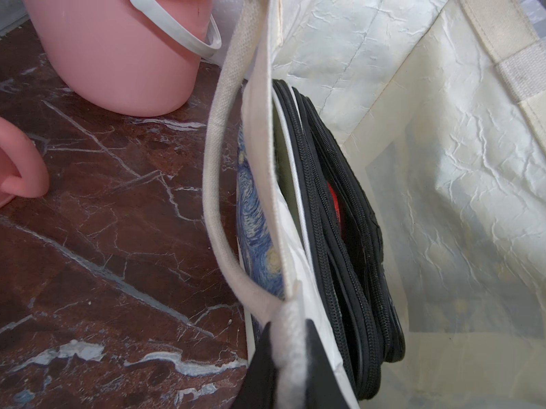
Q1. Assess if the surface at [169, 111] is at a larger distance from the camera than the surface at [84, 271]. Return JSON.
A1. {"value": true}

Q2. Of the surface at [489, 170] and the surface at [169, 202], which sits deeper in the scene? Return JSON.
A2. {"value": "surface at [169, 202]"}

Q3. Depth estimate for the surface at [115, 371], please. (Unit: centimeters) Return JSON.
A3. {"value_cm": 21.0}

Q4. Estimate how far from the lens the surface at [210, 375] is. (Unit: centimeters) Return JSON.
A4. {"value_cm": 23.3}

Q5. Quick one: depth of the surface at [453, 13]? (Unit: centimeters) Return JSON.
A5. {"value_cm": 19.6}

Q6. Distance between the surface at [210, 375] and the surface at [489, 170] please
(Unit: centimeters) Return JSON.
A6. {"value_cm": 31.8}

